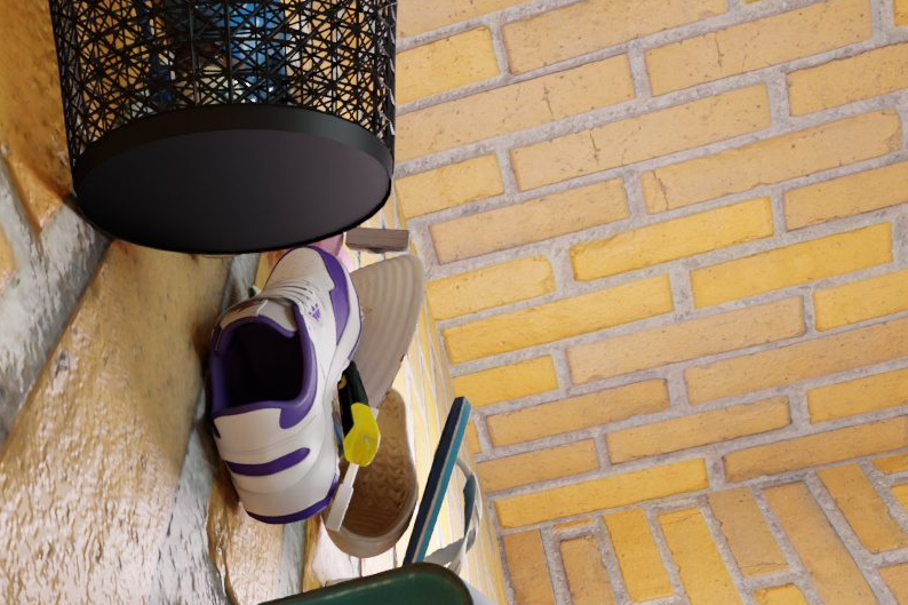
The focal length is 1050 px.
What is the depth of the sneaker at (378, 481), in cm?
100.8
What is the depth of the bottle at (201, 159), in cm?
75.2
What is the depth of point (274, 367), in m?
0.686
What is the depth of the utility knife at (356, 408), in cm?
79.8
